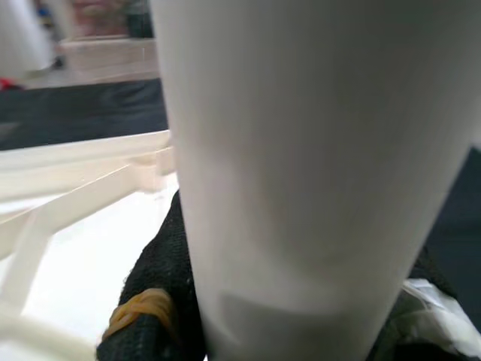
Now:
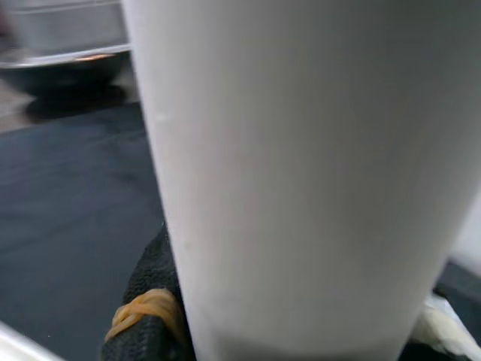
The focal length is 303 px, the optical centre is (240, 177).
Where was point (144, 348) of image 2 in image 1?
on the gripper
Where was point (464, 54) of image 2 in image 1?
out of view
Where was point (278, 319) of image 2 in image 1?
out of view
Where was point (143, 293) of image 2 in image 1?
on the gripper
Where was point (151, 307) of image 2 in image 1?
moved
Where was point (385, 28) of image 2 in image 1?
out of view
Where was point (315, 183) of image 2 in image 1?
out of view
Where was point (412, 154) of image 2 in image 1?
out of view
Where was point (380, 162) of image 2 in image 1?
out of view
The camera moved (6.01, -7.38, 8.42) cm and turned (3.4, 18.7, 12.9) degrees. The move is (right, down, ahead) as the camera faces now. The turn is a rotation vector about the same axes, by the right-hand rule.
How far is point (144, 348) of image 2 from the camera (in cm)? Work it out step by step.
Same point in image 1: it moves with the camera, so can't triangulate
Depth ≈ 6.1 cm
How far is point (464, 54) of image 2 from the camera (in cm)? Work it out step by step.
Same point in image 1: out of view, so can't triangulate
Depth ≈ 4.2 cm
